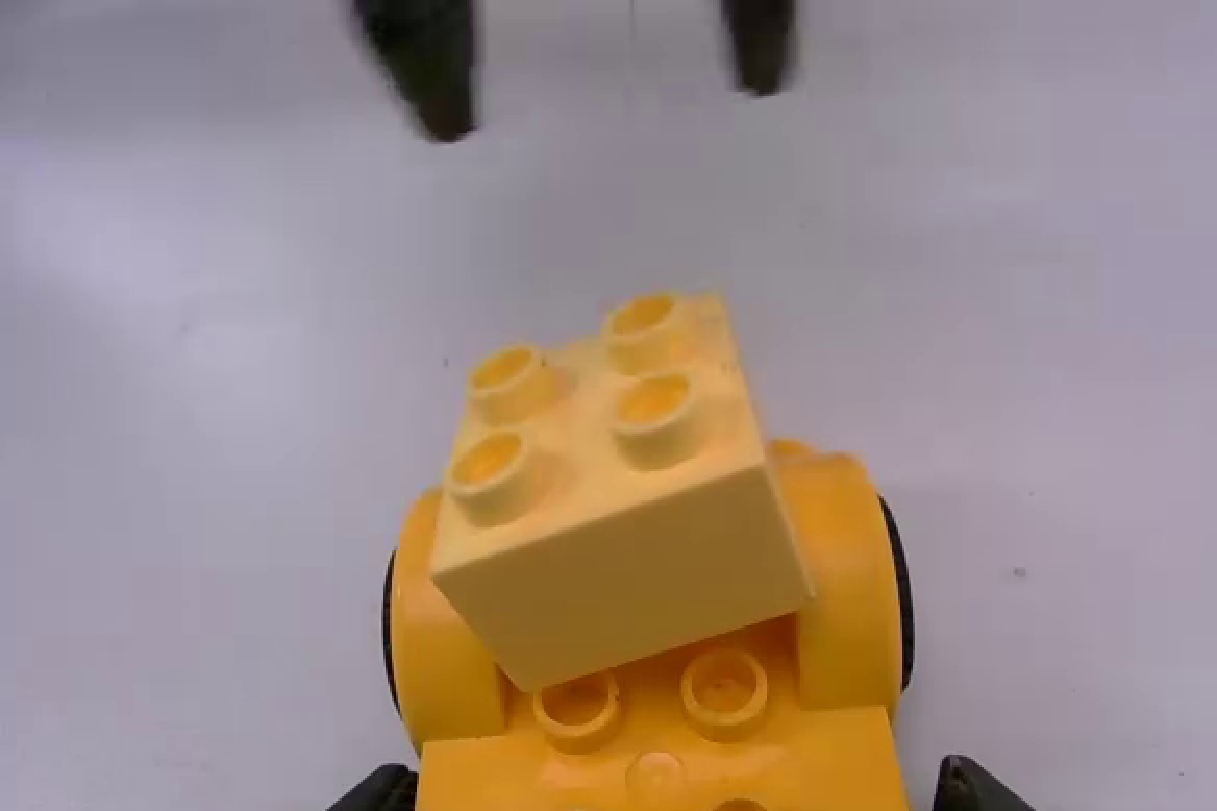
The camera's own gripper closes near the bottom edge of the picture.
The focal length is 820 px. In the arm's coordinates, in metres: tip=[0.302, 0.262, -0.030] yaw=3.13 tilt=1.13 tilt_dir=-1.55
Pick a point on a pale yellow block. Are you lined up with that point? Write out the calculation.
Pale yellow block: pixel (626, 547)
Spot straight below the gripper: (675, 809)
Error right in the image ~ -0.002 m
Error up in the image ~ 0.012 m
Image right, in the arm's axes = (cos(yaw), sin(yaw)) = (cos(3.13), sin(3.13)) = (-1.000, 0.012)
Image up, in the arm's axes = (-sin(yaw), cos(yaw)) = (-0.012, -1.000)
Move = error right * image right + error up * image up = -0.002 * (-1.000, 0.012) + 0.012 * (-0.012, -1.000) = (0.002, -0.012) m
Target = tip + move = (0.302, 0.262) + (0.002, -0.012) = (0.304, 0.250) m
Length of the move = sqrt(0.002**2 + (-0.012)**2) = 0.012 m
Lined up (within 0.02 m)? 0.012 < 0.02, so yes
